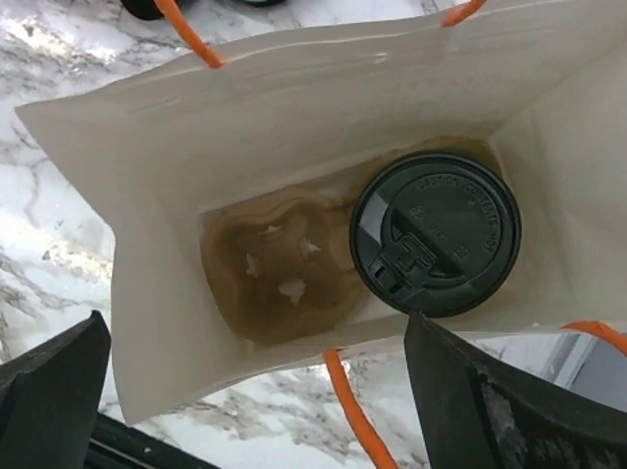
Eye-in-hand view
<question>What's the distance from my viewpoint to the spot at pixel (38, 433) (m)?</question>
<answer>0.098 m</answer>
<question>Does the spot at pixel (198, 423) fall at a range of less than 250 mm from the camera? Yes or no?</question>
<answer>No</answer>
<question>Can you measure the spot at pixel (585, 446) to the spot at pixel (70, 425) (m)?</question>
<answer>0.102 m</answer>
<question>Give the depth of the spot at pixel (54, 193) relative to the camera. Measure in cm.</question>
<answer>42.9 cm</answer>
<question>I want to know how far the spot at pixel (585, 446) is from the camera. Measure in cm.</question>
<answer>6.4 cm</answer>
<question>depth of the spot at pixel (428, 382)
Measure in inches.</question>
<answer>5.0 in</answer>
